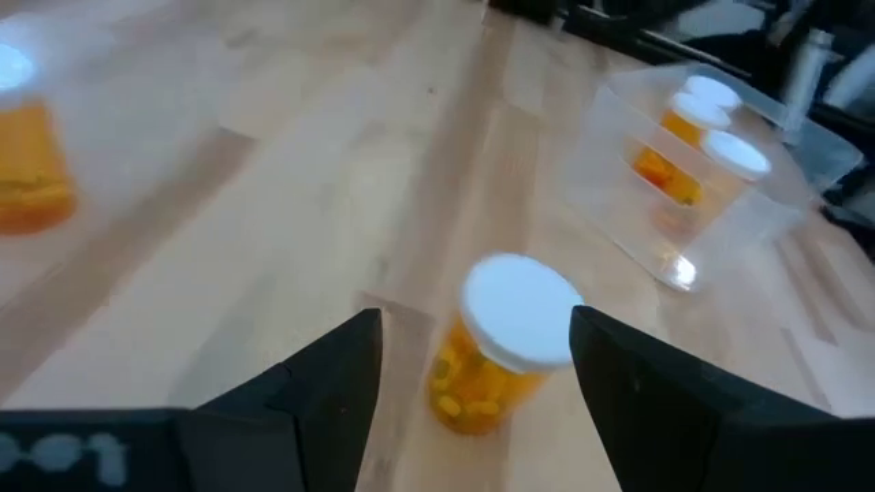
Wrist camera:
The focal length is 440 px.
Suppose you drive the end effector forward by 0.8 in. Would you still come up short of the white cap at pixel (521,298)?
yep
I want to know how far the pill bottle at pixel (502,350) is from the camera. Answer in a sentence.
The z-distance from the camera to the pill bottle at pixel (502,350) is 5.6 in.
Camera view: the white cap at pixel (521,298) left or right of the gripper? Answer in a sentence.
Horizontally, the white cap at pixel (521,298) is offset from the gripper to the right.
